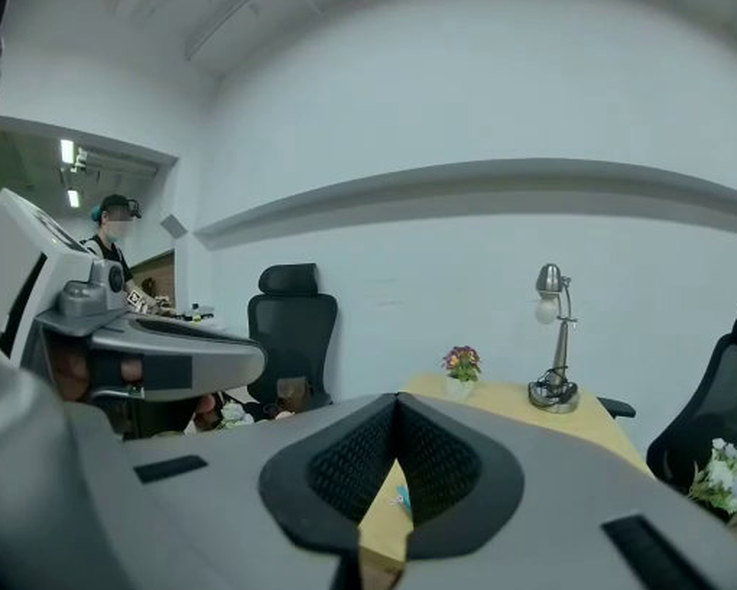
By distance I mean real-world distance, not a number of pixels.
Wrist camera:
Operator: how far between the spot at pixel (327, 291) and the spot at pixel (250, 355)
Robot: 39.6 in
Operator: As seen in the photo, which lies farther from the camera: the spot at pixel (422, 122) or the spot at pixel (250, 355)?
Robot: the spot at pixel (422, 122)
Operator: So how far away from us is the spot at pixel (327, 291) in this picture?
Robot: 44.3 in
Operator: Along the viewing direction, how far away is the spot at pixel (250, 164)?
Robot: 46.4 in
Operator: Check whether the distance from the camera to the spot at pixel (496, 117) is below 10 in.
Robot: nope
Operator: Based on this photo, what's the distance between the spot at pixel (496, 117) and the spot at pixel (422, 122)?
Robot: 11.3 in
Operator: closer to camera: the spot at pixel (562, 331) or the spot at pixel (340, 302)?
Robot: the spot at pixel (562, 331)
